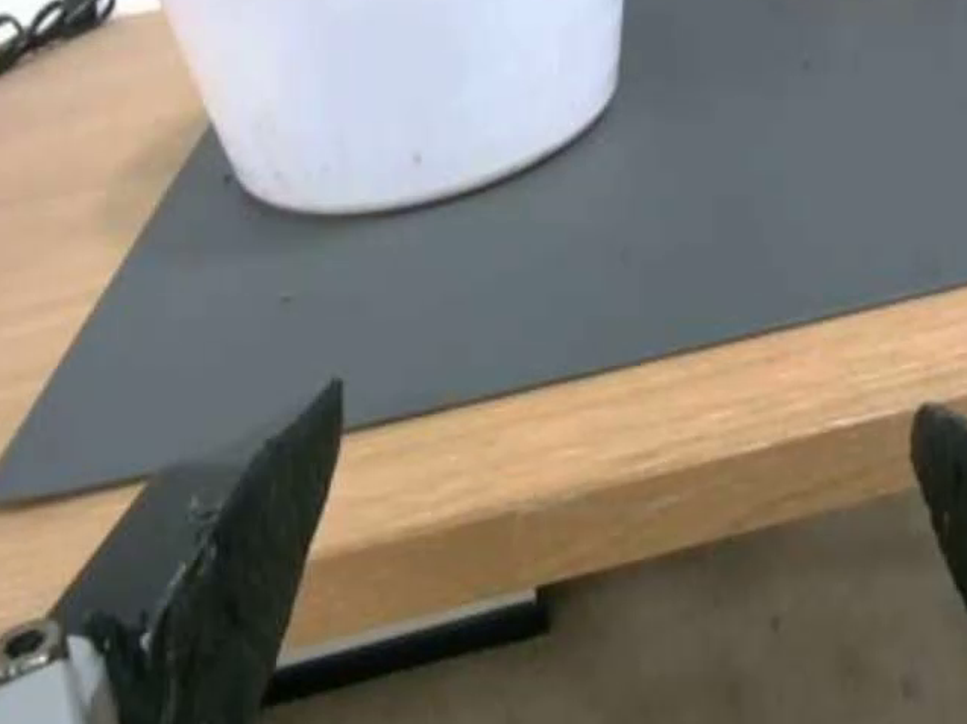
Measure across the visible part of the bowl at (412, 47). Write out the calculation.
Actual span: about 17.8 cm
Endpoints: (179, 47), (620, 47)
Span in pixels = 620 - 179 = 441 px
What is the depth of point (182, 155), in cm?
39.1
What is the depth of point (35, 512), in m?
0.205
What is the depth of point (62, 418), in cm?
23.1
